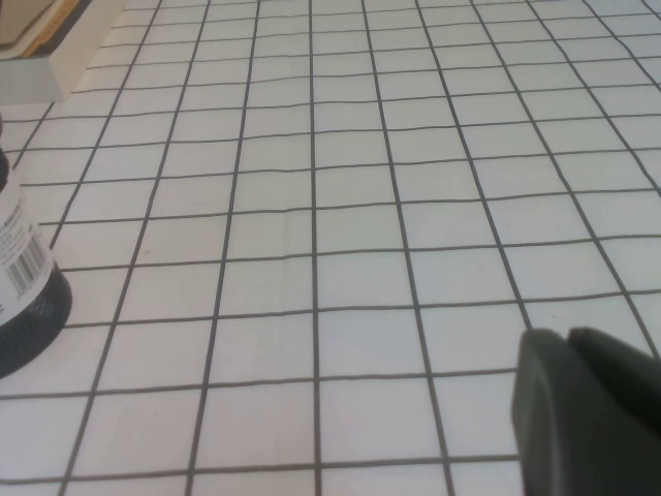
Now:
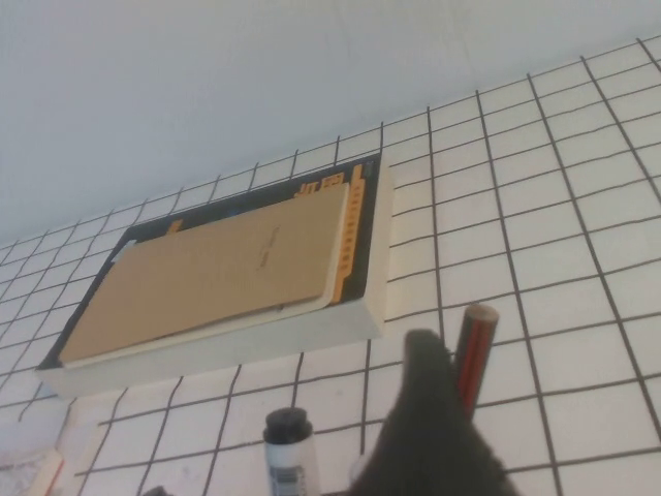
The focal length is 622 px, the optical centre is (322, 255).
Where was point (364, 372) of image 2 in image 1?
[38, 121]
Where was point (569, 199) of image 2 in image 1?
[252, 39]
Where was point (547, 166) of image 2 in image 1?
[248, 16]
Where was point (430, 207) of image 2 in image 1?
[147, 27]
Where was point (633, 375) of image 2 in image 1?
[236, 138]
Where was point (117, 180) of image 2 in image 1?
out of view
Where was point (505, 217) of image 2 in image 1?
[201, 42]
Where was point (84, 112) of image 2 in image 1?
out of view
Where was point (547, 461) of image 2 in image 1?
[153, 178]
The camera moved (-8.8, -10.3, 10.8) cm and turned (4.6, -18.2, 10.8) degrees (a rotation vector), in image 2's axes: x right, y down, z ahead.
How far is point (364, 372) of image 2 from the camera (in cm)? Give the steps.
In image 1: (38, 121)
Lens distortion: small
Without the rotation = (38, 121) rotated by (-4.6, 18.2, -10.8) degrees = (241, 214)
Shift in y = 214 - 372 = -158 px
Pixels from centre = 214 - 255 = -41 px
Depth = (focal length * move down - pixels from centre * move ahead) / shift = (622 * (-10.3) - (-41) * 10.8) / (-158) = (-6406.6 - (-442.8)) / (-158) = -5963.8 / (-158) = 37.7 cm
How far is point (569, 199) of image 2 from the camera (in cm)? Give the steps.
In image 1: (252, 39)
Lens distortion: small
Without the rotation = (252, 39) rotated by (-4.6, 18.2, -10.8) degrees = (416, 91)
Shift in x = 416 - 569 = -153 px
Pixels from centre = 416 - 322 = 94 px
Depth = (focal length * move right - pixels from centre * move ahead) / shift = (622 * (-8.8) - 94 * 10.8) / (-153) = (-5473.6 - 1015.2) / (-153) = -6488.8 / (-153) = 42.4 cm
